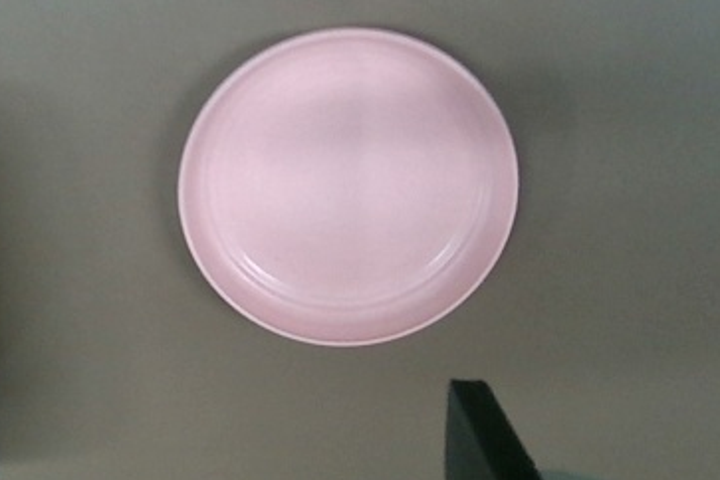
how wide the pink plate at (350, 181) is? Reply in plain English. The pink plate at (350, 181) has a width of 0.200 metres.
If I'm looking through this camera, how far away is the pink plate at (350, 181)? Reply in plain English. The pink plate at (350, 181) appears at a camera distance of 0.468 metres.
